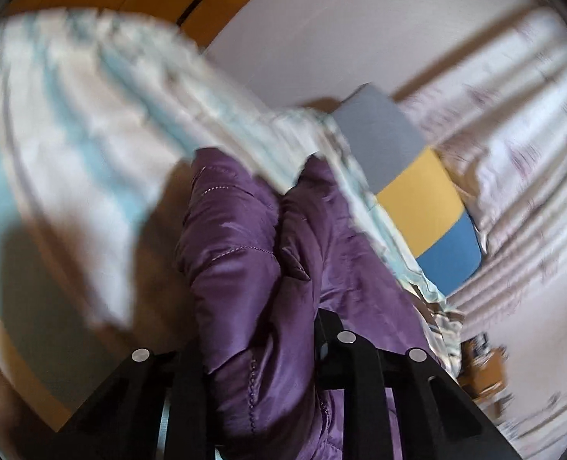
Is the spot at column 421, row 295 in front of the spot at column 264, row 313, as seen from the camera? No
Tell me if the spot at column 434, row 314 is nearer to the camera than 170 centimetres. Yes
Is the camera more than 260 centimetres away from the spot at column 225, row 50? No
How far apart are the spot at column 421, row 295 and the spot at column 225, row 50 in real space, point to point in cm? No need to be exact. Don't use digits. One hundred seventy-five centimetres
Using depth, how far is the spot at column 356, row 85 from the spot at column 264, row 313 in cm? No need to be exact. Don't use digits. One hundred twenty-nine centimetres
